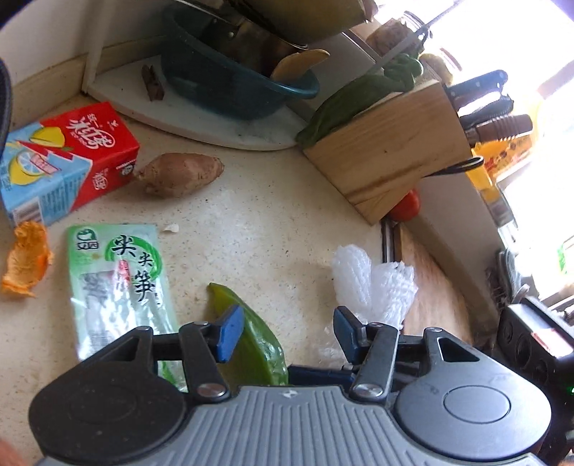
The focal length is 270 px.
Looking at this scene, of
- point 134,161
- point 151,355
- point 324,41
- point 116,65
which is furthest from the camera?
point 324,41

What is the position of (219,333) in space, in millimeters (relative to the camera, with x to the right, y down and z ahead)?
(-27, 33, 99)

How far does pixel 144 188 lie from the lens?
17.2 cm

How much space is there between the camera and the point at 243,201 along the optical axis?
0.837 feet

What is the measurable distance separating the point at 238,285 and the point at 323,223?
15.2 cm

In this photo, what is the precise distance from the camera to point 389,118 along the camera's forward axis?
0.960 feet

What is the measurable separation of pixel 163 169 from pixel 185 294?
0.091 metres

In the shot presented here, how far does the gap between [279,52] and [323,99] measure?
5.35 inches

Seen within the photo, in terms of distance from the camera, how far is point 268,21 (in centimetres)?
19.3

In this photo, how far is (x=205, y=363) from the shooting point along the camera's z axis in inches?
2.81

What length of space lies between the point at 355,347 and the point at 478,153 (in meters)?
0.458

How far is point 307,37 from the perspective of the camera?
0.217 metres

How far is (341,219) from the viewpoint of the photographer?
0.354m

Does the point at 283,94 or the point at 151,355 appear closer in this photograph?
the point at 151,355

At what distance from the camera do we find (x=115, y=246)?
0.494ft

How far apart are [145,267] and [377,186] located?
1.025 ft

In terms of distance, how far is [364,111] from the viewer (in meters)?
0.311

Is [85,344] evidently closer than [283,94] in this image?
Yes

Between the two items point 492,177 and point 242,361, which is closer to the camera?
point 242,361

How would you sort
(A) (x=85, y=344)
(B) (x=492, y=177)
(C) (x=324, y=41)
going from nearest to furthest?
(A) (x=85, y=344) → (C) (x=324, y=41) → (B) (x=492, y=177)

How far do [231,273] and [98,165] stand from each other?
0.131m

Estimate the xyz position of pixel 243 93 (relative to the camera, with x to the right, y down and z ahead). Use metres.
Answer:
(-0.046, -0.158, 0.238)

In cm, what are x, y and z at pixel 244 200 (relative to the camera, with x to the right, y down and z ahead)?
(-4.3, -4.6, 25.7)
